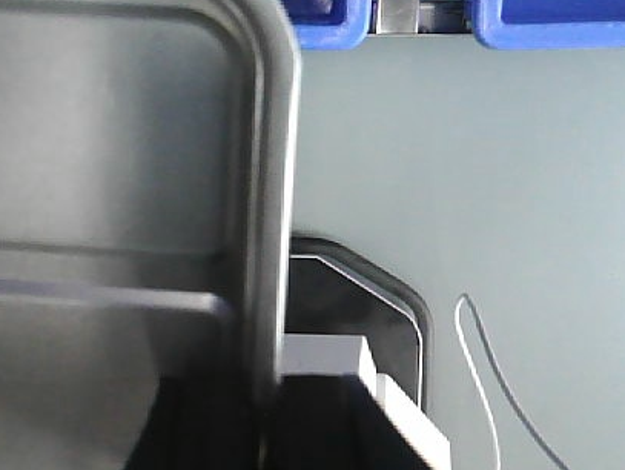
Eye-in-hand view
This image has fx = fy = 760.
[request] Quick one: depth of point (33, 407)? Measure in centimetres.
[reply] Close to 12.2 centimetres.
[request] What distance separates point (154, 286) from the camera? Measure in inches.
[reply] Depth: 4.5 inches.
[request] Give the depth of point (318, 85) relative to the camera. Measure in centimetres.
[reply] 119.4 centimetres.
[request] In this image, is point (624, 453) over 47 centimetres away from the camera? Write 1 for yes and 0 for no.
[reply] 1
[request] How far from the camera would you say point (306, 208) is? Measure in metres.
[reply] Estimated at 1.124 metres.
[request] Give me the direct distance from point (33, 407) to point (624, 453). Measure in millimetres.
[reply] Estimated: 981 millimetres.
